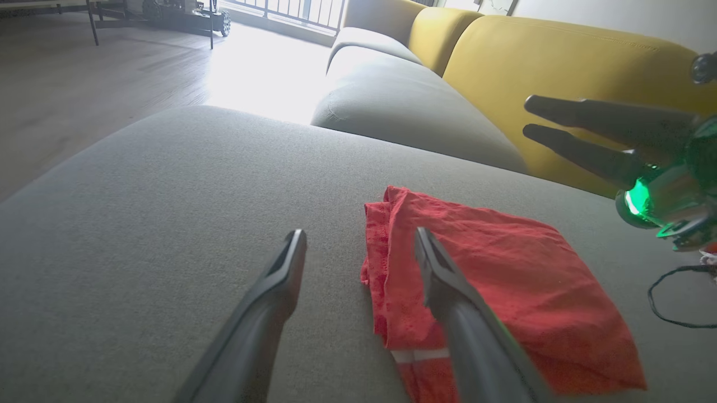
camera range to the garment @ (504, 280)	20.1 cm
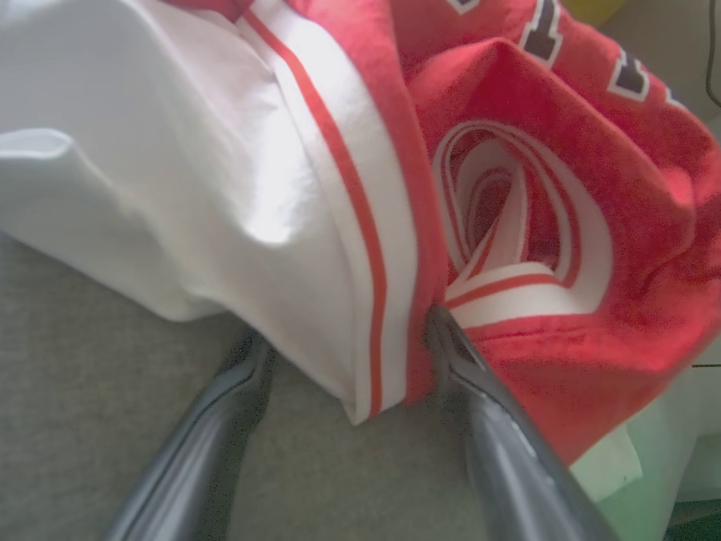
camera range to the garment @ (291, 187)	7.7 cm
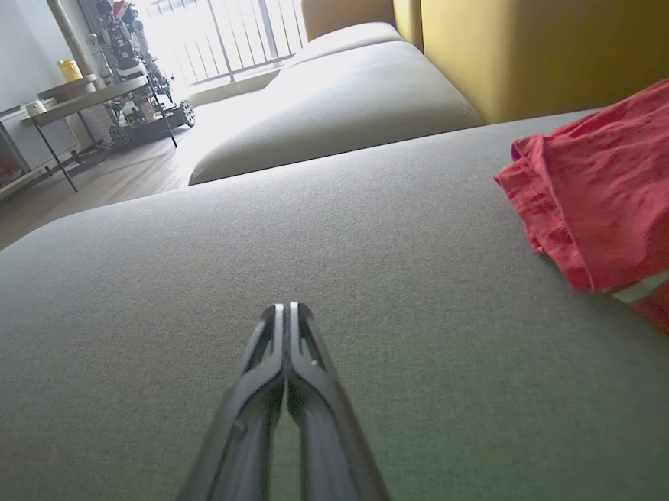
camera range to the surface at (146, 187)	190.0 cm
